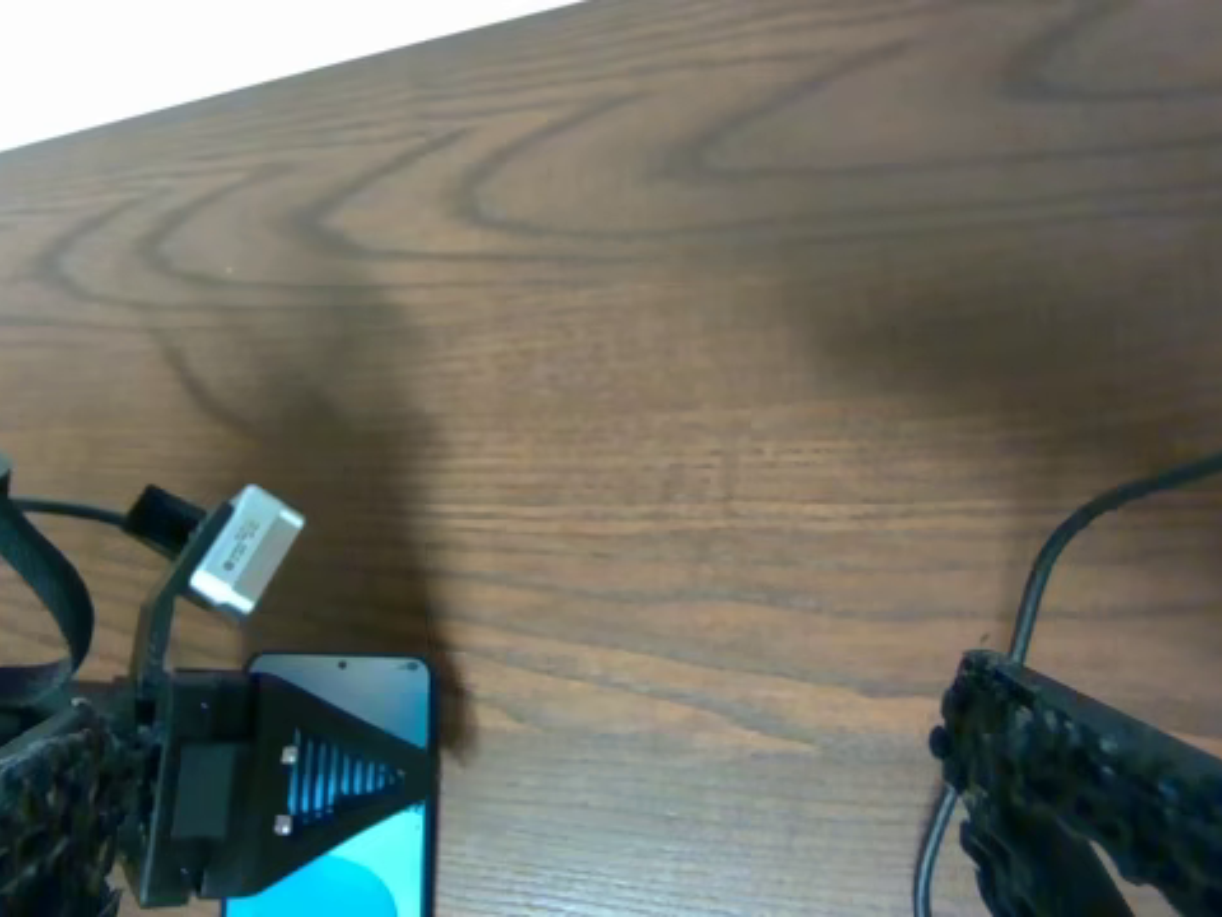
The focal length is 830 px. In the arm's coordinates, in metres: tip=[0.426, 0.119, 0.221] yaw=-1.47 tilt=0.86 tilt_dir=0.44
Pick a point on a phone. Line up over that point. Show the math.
Phone: pixel (367, 880)
Where the gripper would land: (727, 769)
Offset right in the picture ≈ -0.139 m
Offset up in the picture ≈ -0.041 m
Picture right, in the arm's axes = (cos(yaw), sin(yaw)) = (cos(-1.47), sin(-1.47)) = (0.101, -0.995)
Picture up, in the arm's axes = (-sin(yaw), cos(yaw)) = (0.995, 0.101)
Move = offset right × picture right + offset up × picture up = -0.139 × (0.101, -0.995) + (-0.041) × (0.995, 0.101) = (-0.055, 0.134) m
New position = tip + move = (0.426, 0.119) + (-0.055, 0.134) = (0.371, 0.253) m
Length of the move = √((-0.055)² + 0.134²) = 0.145 m
Lined up before the move (within 0.02 m)? 0.145 ≥ 0.02, so no
